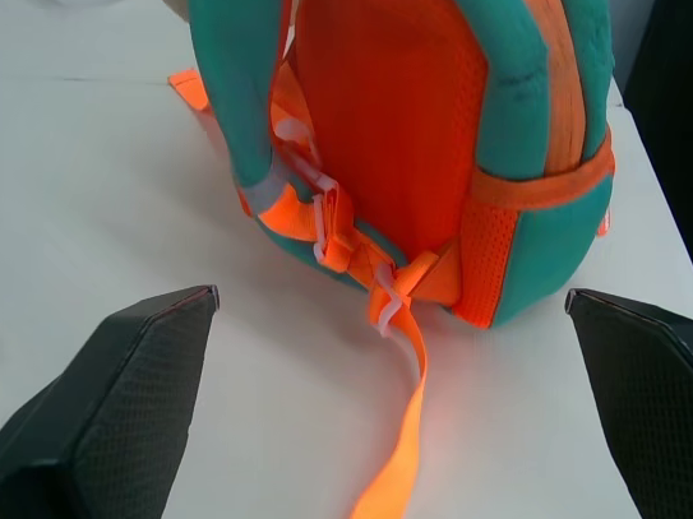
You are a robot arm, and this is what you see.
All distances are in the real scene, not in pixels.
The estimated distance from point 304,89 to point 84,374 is 203 mm.
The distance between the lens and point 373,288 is 208 mm.
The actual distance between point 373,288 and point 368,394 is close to 44 mm.
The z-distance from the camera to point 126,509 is 64 mm.
